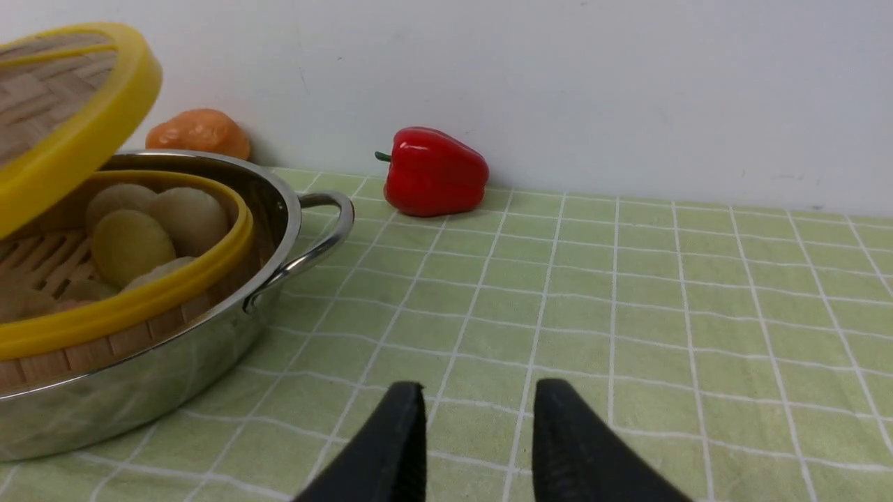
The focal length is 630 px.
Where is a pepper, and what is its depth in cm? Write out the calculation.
Position in the image: (438, 171)
Edge pixels: (387, 177), (486, 162)
Apparent size = sqrt((486 - 387)^2 + (177 - 162)^2) = 100 px
Physical size: about 8.7 cm
Distance = focal length * physical size / apparent size = 630 * 8.7 / 100 = 54.8 cm
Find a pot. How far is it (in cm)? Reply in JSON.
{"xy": [63, 413], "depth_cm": 29.9}
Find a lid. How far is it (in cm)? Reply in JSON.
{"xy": [81, 68], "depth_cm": 31.9}
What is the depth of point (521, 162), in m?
0.596
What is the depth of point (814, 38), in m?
0.483
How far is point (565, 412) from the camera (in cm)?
10.0
